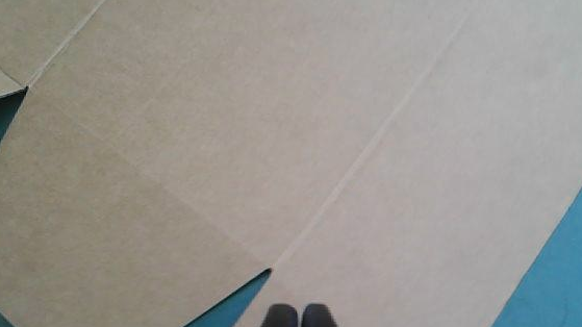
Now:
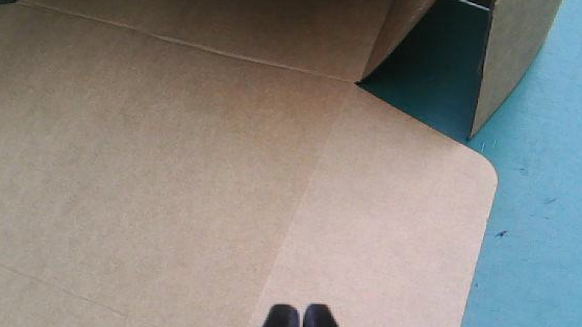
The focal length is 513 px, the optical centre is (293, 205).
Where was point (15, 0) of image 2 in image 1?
out of view
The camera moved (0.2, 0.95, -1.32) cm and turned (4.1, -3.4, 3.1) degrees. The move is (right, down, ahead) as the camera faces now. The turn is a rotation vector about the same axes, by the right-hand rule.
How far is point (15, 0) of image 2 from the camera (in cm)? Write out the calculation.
Match in image 1: out of view, so can't triangulate
Depth by eye ≈ 38.7 cm
